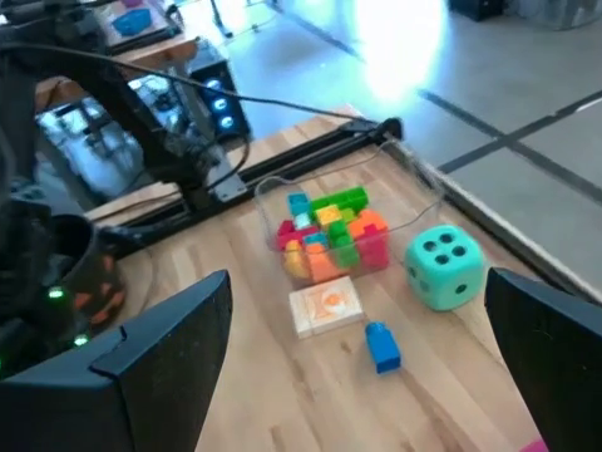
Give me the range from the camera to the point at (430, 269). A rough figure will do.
About 50 centimeters
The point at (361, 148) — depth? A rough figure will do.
About 84 centimeters
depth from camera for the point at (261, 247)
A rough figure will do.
About 70 centimeters
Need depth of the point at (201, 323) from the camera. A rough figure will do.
About 9 centimeters
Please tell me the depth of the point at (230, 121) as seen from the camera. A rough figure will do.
About 257 centimeters
